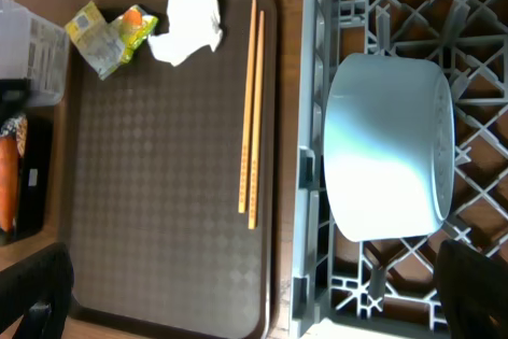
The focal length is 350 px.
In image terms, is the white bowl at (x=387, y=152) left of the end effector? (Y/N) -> N
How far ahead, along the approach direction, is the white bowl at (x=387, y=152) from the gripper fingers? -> 79 mm
